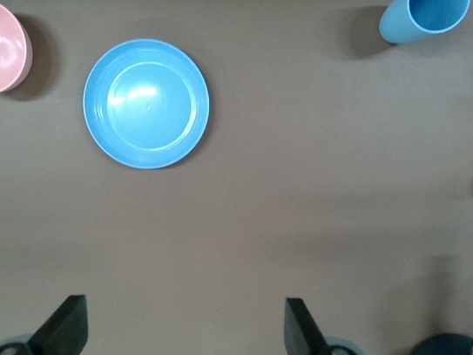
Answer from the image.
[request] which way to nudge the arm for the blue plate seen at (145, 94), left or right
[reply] left
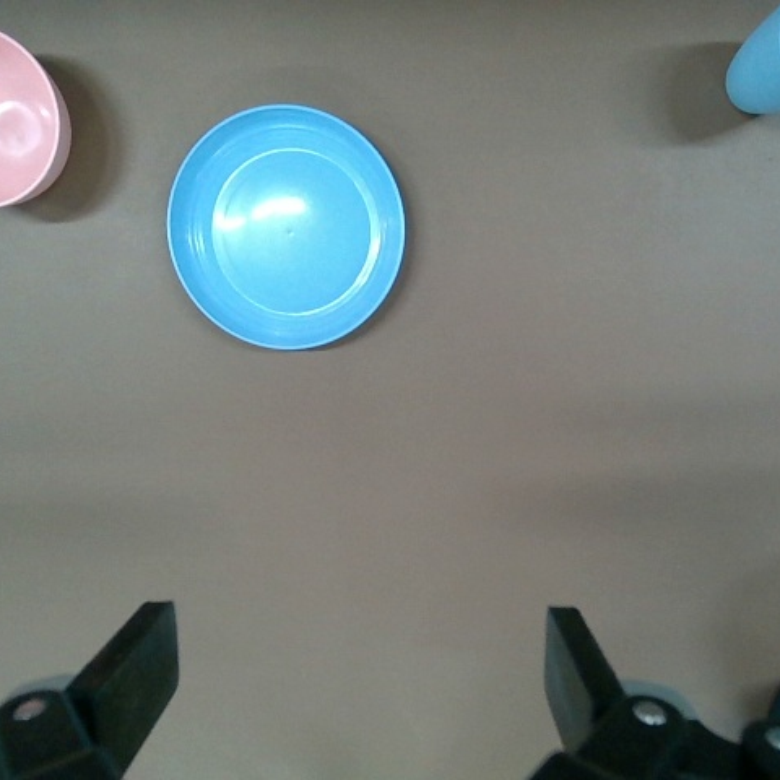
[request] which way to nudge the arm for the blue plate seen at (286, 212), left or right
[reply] left
